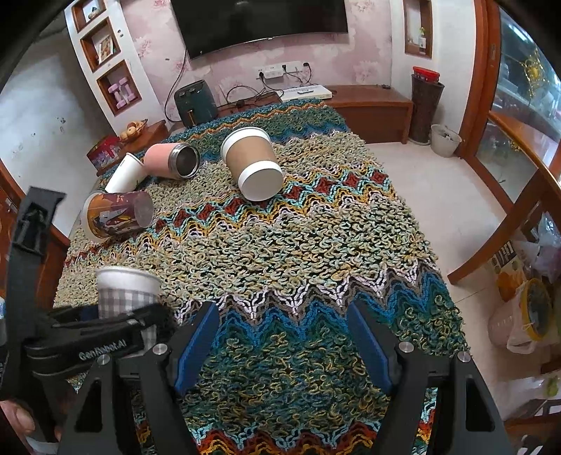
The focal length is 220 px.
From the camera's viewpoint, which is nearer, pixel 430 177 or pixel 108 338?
pixel 108 338

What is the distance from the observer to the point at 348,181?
0.26 meters

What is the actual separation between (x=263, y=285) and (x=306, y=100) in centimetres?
46.0

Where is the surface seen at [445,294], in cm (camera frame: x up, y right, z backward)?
(-4.7, 16.0, -16.8)

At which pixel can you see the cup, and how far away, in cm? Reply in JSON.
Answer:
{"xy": [126, 290], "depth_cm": 14.2}

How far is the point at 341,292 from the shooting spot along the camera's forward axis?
0.631 ft

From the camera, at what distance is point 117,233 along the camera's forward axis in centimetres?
26.1

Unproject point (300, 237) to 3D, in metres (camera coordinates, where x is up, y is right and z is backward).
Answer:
(0.010, 0.018, -0.231)

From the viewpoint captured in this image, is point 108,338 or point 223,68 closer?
point 108,338

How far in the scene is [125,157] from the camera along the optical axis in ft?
1.02

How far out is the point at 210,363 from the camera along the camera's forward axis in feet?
0.57

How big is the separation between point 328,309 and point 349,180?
0.550 feet

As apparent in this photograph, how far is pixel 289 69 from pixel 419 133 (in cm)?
106.5

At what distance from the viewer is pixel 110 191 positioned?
30.2cm

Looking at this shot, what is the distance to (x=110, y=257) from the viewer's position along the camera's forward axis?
0.872 feet

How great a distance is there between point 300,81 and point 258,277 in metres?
1.60

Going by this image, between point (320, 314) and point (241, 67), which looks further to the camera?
point (241, 67)

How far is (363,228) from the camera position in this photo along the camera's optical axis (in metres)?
0.22
